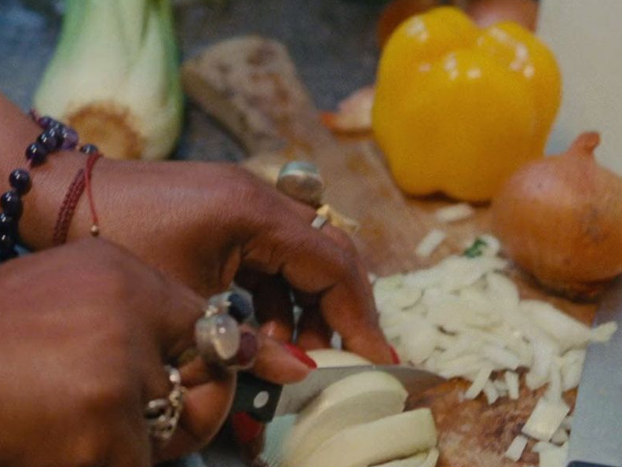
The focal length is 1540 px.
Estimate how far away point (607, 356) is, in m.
0.690
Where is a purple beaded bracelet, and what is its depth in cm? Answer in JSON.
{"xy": [23, 180], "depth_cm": 66.0}
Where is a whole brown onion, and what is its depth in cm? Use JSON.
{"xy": [570, 222], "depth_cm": 71.7}
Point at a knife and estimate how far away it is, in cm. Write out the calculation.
Pixel: (310, 387)
Opposite edges: (232, 400), (438, 375)
Span in pixels = √((438 - 232)² + (400 - 375)²) = 208 px
Actual span ≈ 8.5 cm
Distance from the camera = focal length × actual span / span in pixels = 1540 × 8.5 / 208 = 62.9 cm
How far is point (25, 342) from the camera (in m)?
0.517
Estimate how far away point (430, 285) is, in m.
0.747
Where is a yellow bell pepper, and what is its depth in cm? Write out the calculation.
Pixel: (462, 103)
Opposite edges: (394, 178), (530, 33)
Span in pixels = √((530 - 394)² + (178 - 33)²) = 199 px
Actual span ≈ 10.3 cm
Distance from the camera = focal length × actual span / span in pixels = 1540 × 10.3 / 199 = 79.7 cm
